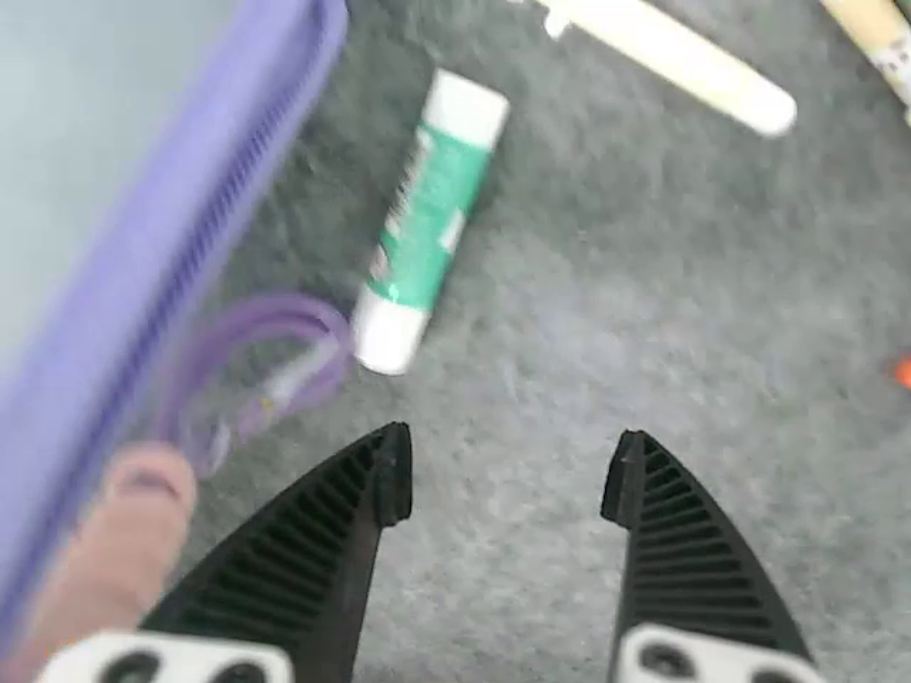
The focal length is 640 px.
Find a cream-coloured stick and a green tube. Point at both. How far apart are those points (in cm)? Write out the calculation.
Cream-coloured stick: pixel (883, 36), depth: about 16.2 cm
Green tube: pixel (427, 221), depth: about 17.0 cm
Offset in the image plane: about 12.4 cm
Depth offset = 17.0 - 16.2 = 0.8 cm
Total distance = sqrt(offset in the image plane^2 + depth offset^2) = sqrt(12.4^2 + 0.8^2) = 12.4 cm
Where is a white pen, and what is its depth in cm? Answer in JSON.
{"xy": [669, 57], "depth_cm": 16.3}
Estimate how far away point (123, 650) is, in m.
0.070
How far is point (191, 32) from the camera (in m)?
0.170
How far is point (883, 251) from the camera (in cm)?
19.2
